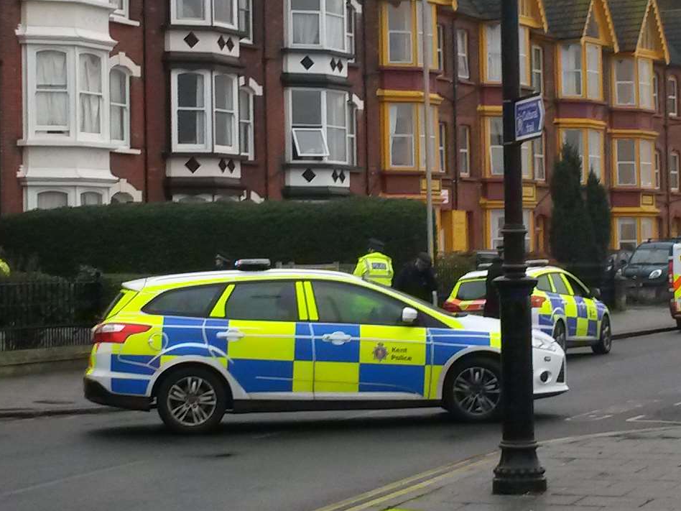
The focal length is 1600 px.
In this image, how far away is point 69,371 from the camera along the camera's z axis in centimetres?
2423

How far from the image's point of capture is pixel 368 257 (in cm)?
2621

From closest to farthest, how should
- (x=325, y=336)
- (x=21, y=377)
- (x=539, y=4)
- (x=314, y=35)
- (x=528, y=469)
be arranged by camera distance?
(x=528, y=469) → (x=325, y=336) → (x=21, y=377) → (x=314, y=35) → (x=539, y=4)

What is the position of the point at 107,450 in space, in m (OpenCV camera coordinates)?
(-2.18, 1.82, 14.93)

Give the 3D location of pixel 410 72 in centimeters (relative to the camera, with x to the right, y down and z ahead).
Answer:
(211, -552, 4833)

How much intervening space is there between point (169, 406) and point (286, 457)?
2220 mm

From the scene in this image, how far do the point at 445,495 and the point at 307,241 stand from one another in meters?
23.4

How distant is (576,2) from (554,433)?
45661mm

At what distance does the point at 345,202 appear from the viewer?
3492 centimetres

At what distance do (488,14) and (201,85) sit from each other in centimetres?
1699

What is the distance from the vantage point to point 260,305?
16.0m

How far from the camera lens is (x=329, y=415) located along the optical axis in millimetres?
17969

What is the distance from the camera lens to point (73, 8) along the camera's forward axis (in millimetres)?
34713

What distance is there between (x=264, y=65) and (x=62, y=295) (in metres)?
18.9

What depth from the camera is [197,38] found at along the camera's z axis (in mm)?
38806

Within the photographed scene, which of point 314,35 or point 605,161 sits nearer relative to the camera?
point 314,35

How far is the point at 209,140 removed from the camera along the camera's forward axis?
38.7 metres

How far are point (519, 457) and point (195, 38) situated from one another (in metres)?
29.0

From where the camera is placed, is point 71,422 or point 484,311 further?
point 484,311

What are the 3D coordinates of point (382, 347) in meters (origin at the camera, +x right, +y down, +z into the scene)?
(0.42, 0.92, 15.96)

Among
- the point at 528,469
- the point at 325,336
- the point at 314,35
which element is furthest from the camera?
the point at 314,35

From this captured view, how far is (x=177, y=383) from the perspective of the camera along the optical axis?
15.9m

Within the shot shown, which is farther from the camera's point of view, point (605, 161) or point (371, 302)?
point (605, 161)
